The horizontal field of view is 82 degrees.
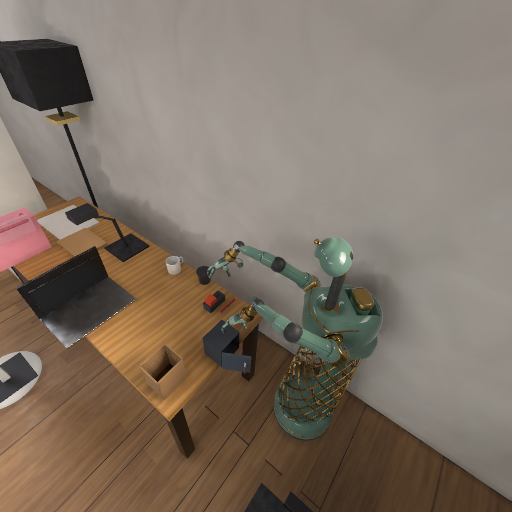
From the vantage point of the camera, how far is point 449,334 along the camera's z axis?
4.605 feet

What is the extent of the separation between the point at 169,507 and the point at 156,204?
2.058 m

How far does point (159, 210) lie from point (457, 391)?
2387 millimetres

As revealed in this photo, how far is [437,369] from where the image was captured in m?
1.559

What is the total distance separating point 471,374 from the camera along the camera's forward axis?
144.6 cm

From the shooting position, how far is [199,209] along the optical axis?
2.124m

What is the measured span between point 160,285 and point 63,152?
2292 mm

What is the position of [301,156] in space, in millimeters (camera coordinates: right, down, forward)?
(216, -473, 1389)

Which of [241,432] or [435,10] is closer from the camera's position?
[435,10]

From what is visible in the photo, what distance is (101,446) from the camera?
72.72 inches

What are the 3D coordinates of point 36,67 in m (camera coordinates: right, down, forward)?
(-1.407, -1.208, 1.871)

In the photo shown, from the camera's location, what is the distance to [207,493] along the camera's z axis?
170.0 centimetres

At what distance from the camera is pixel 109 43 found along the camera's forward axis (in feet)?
5.867

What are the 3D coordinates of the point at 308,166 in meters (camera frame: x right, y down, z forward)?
(0.251, -0.427, 1.394)

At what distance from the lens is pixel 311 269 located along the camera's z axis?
174.4cm

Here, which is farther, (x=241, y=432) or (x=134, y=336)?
(x=241, y=432)

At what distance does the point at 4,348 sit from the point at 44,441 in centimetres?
90.1

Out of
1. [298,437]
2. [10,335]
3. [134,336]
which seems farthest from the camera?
[10,335]

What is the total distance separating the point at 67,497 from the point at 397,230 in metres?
2.284

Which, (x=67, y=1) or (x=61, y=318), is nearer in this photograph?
(x=61, y=318)

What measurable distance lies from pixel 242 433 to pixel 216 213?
4.880 feet

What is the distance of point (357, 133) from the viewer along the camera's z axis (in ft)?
3.868

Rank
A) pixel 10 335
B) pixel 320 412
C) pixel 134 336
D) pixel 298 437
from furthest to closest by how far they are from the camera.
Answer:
pixel 10 335 > pixel 298 437 > pixel 320 412 > pixel 134 336
